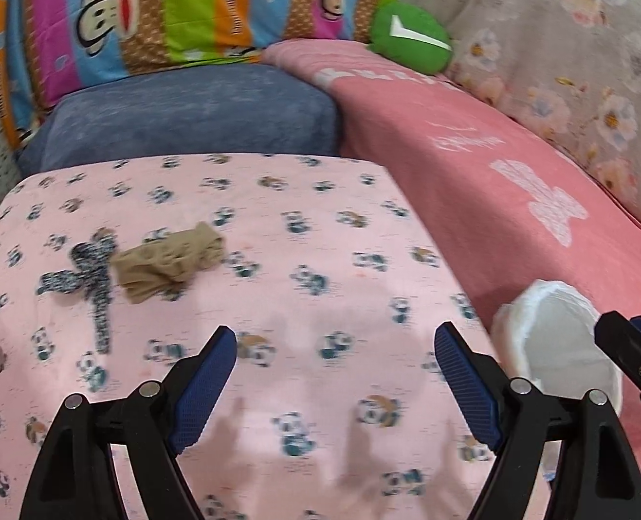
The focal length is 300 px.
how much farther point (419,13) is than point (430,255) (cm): 51.1
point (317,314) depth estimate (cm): 27.2
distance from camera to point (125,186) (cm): 33.3
